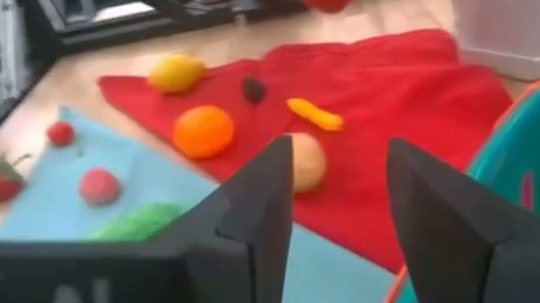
**Question:** If I tell a helper to swap the red berry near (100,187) with the red-and-green strawberry near (1,180), in which direction would they carry the red berry across the image, left or right? Return JSON.
**Answer:** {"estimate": "left"}

**Question:** Seen from the reverse side of a transparent slide of this photo, which side of the red berry is the red-and-green strawberry near (1,180) on: right or left? Return JSON.
**Answer:** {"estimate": "right"}

